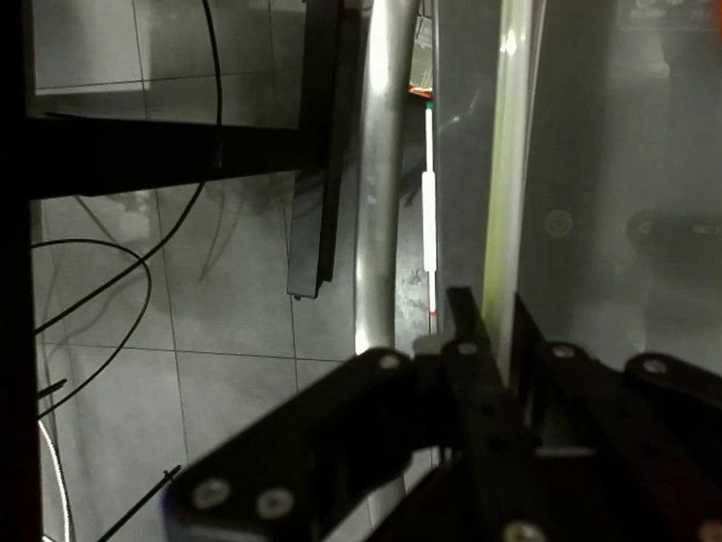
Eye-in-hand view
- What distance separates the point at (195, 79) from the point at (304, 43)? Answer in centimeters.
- 29.3 cm
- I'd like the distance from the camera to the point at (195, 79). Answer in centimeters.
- 118.8 cm
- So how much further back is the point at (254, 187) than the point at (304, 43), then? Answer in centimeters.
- 17.2 cm
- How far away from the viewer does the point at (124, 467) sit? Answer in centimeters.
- 147.6 cm
